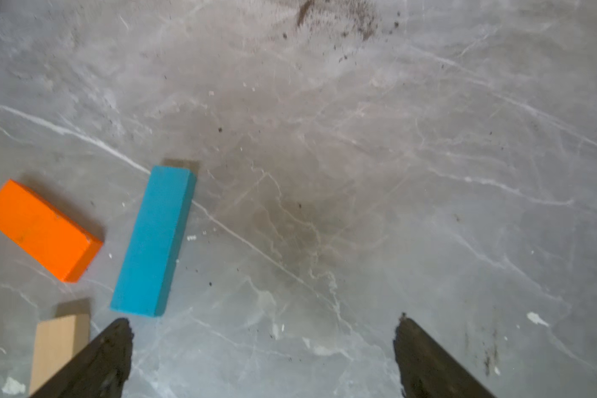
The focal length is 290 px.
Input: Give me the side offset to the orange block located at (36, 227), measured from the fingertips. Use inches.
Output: left: 6.1 inches
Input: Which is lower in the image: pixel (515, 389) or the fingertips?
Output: pixel (515, 389)
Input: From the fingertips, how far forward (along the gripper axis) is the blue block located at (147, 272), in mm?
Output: approx. 71 millimeters
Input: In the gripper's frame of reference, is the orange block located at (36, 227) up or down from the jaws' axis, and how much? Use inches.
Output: down: 1.3 inches
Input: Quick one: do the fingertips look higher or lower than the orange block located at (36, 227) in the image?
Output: lower
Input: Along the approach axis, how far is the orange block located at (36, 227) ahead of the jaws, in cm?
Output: approx. 9.9 centimeters
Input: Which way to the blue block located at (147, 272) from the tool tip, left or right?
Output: left
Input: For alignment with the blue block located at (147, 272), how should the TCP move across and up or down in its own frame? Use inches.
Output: left: 2.8 inches / down: 1.8 inches
